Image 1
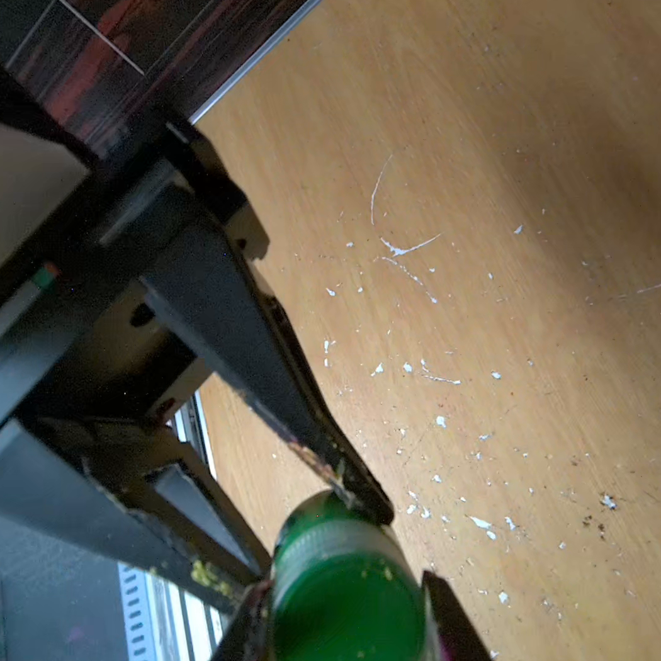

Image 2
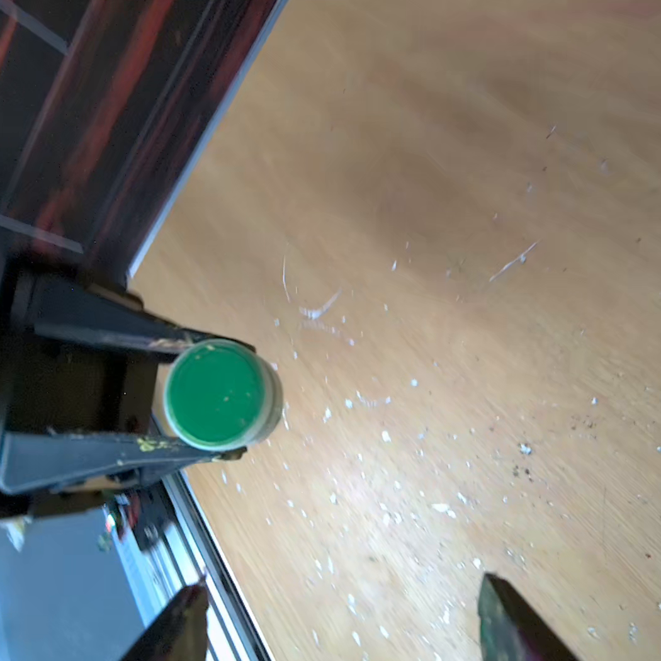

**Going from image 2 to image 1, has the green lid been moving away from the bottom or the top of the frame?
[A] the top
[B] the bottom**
A

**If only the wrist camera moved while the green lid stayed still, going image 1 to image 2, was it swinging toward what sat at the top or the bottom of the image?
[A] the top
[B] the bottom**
B

